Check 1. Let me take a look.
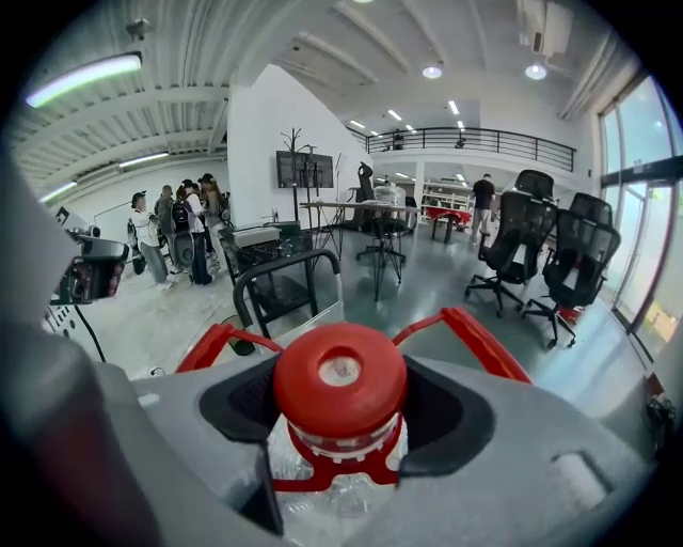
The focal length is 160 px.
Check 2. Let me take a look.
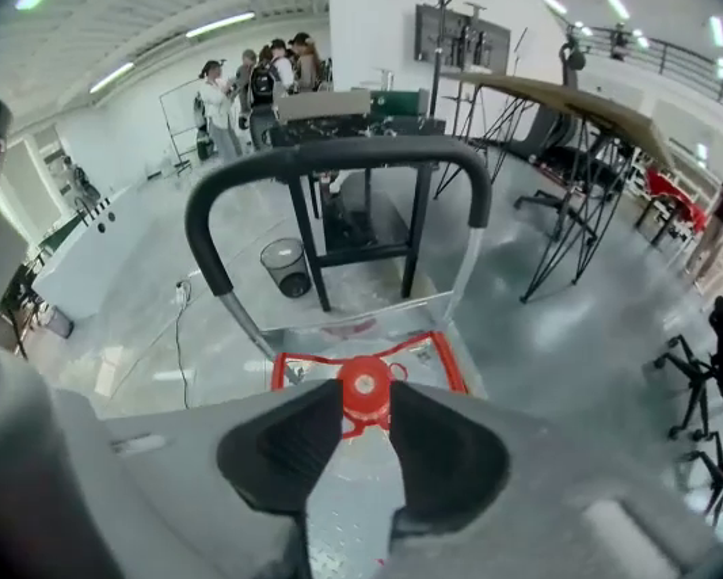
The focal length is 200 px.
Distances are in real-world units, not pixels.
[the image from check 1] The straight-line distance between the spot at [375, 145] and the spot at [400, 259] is 631 centimeters.
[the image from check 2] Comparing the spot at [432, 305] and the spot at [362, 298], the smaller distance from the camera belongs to the spot at [432, 305].
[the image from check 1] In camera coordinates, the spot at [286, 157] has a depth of 240 centimeters.
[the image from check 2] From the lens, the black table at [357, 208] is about 106 centimeters away.
